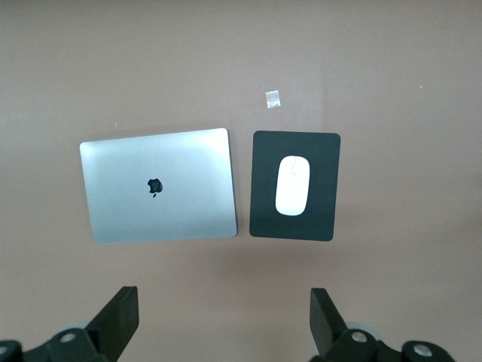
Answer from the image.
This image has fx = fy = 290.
Between the silver laptop and the mouse, the bigger one in real life is the silver laptop.
In this photo, the way the mouse must go, left or right, to reach the silver laptop is left.
